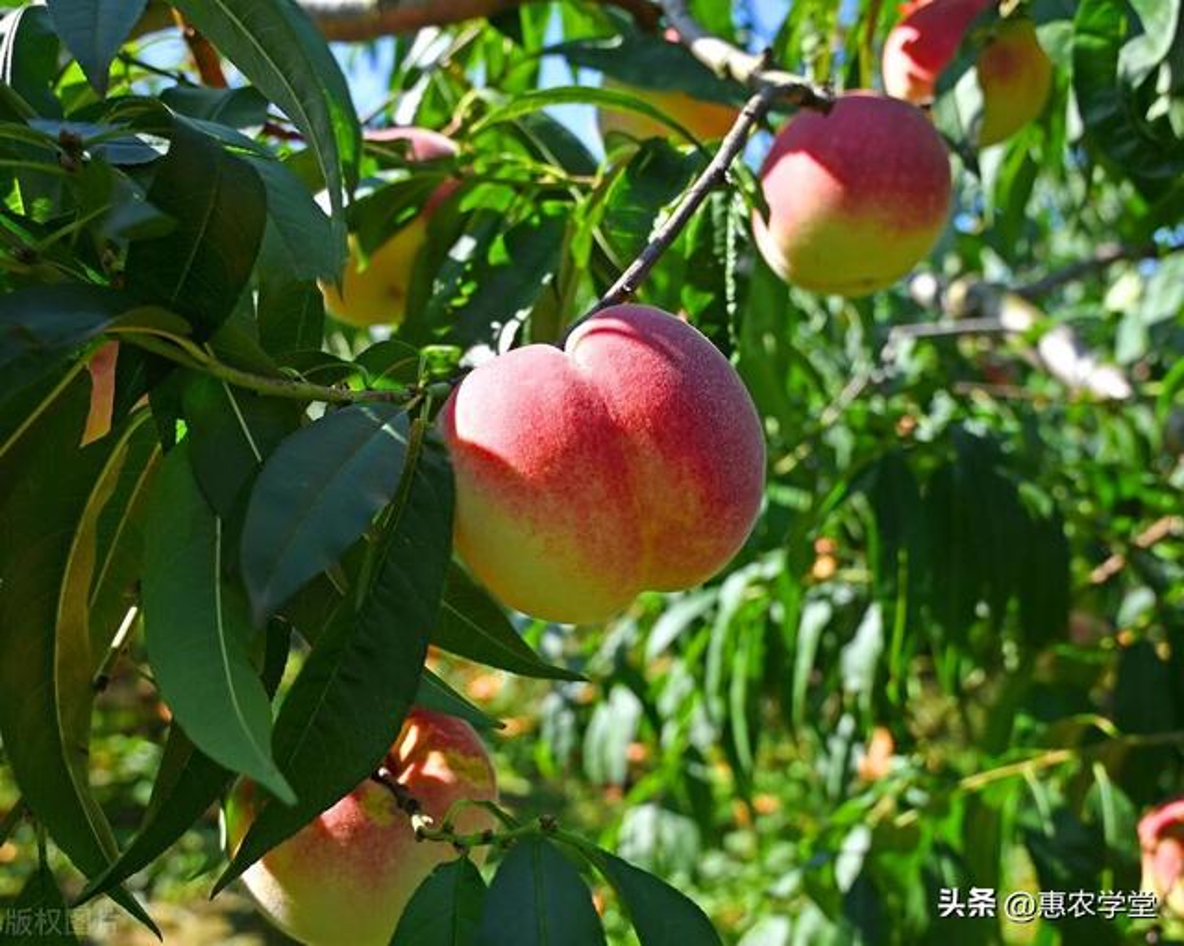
Camera distance of the ripe peach near column 604, row 465?
574 mm
So how far away from us is the surface at column 206, row 650 in this picture?
524 mm
Would you say the green leaf near column 363, row 663 or the brown branch near column 687, row 204 is farther from the camera?
the brown branch
depth of the surface at column 1103, row 115 relative to the twig near column 256, row 378, how much more
225 mm
At what distance from the camera does the surface at column 213, row 609 appear?
535 mm
Need depth of the surface at column 422, row 613 from the camera.
551 mm
